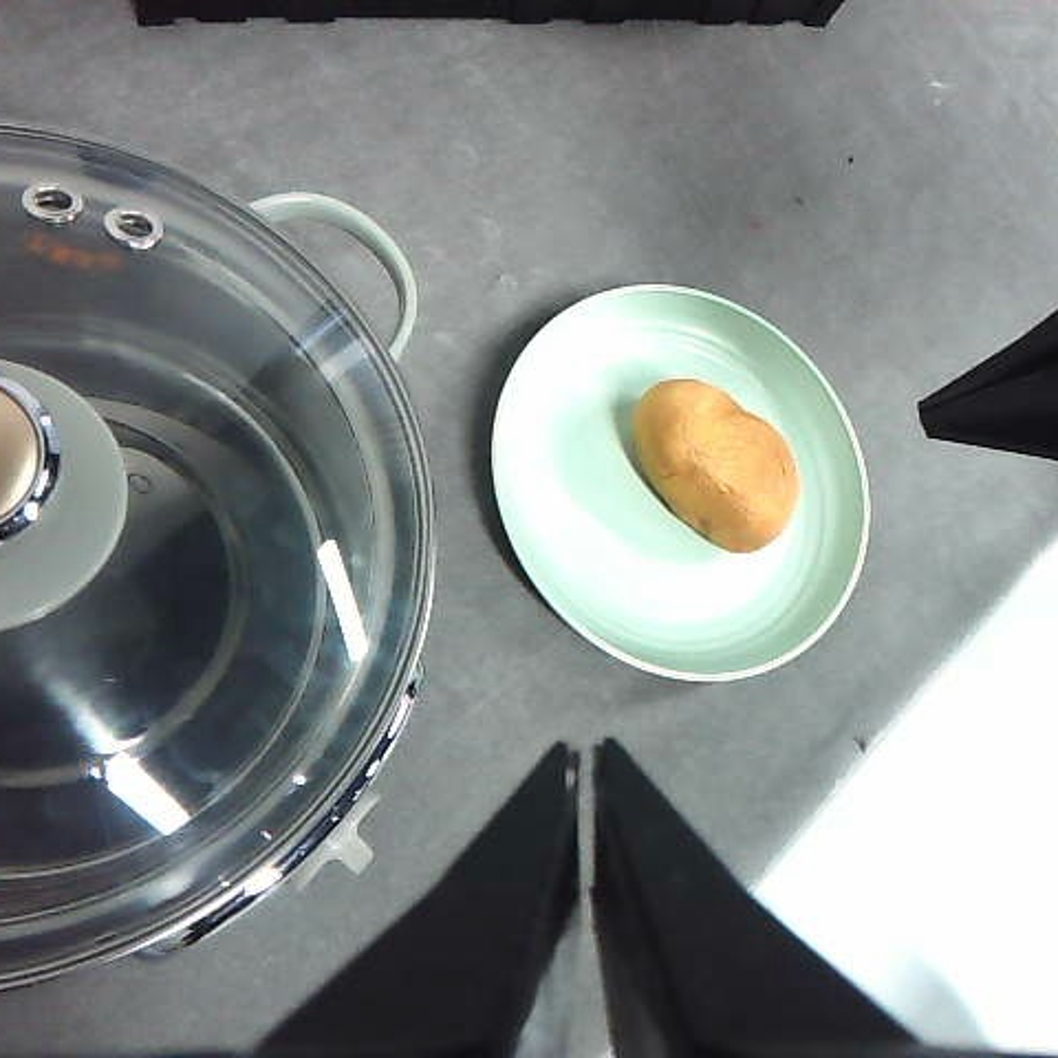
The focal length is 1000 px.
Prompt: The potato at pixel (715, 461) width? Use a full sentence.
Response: Measured across, the potato at pixel (715, 461) comes to 2.4 inches.

